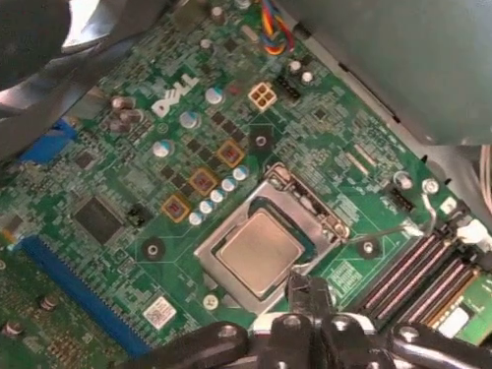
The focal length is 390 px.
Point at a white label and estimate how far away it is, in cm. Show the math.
Pixel: (161, 311)
Edges: (150, 322), (170, 303)
Size in the image = √((170 - 150)² + (322 - 303)²) = 28 px
Actual size ≈ 1.4 cm
Distance = focal length · actual size / size in the image = 390 · 1.4 / 28 = 19.5 cm
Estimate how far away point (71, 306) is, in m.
0.175
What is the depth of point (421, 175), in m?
0.199
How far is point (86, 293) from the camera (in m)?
0.186
